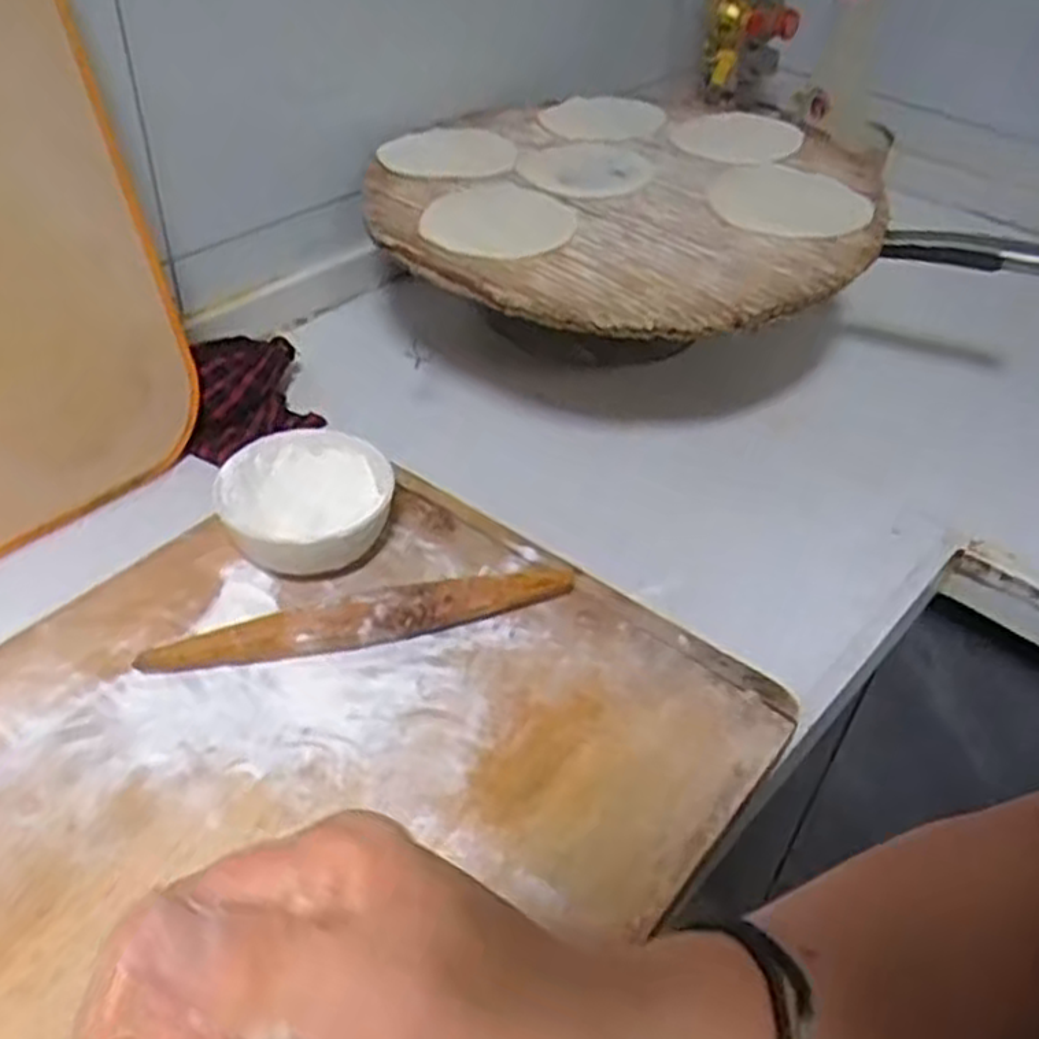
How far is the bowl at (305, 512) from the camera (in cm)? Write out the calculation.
Edges: (213, 498), (393, 498)
True span ≈ 11.7 cm
Span in pixels = 393 − 213 = 180 px
Focal length ≈ 970 px
Depth = focal length × true span / span in pixels = 970 × 11.7 / 180 = 63.0 cm
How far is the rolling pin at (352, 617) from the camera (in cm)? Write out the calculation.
Edges: (132, 667), (575, 575)
True span ≈ 27.1 cm
Span in pixels = √((575 − 132)² + (667 − 575)²) = 452 px
Depth = focal length × true span / span in pixels = 970 × 27.1 / 452 = 58.2 cm
